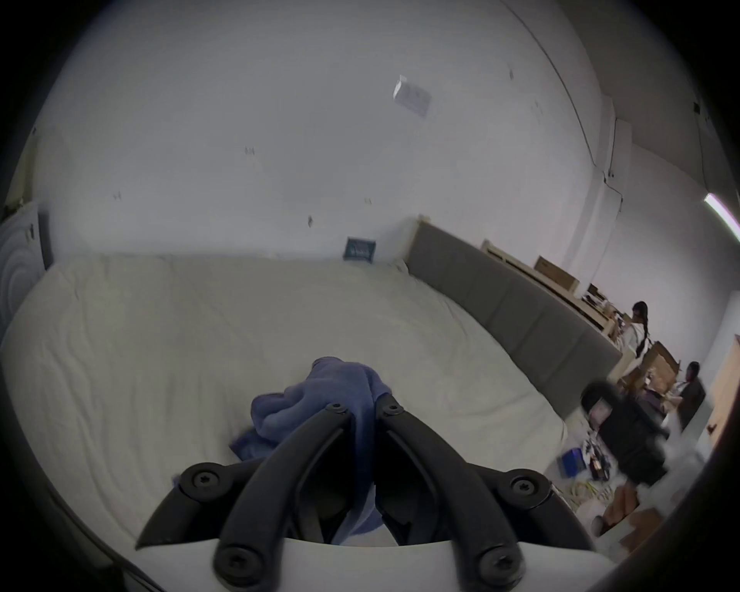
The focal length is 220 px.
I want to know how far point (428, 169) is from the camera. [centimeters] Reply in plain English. Point (428, 169) is at a depth of 110.0 centimeters.
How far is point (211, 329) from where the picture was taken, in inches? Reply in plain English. Measured from the camera, point (211, 329) is 17.6 inches away.
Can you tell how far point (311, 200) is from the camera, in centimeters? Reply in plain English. In camera coordinates, point (311, 200) has a depth of 92.8 centimeters.
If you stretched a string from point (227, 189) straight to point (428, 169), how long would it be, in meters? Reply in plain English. Point (428, 169) lies at a distance from point (227, 189) of about 1.040 meters.
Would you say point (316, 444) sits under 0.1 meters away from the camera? Yes.
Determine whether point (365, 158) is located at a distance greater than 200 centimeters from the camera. No.
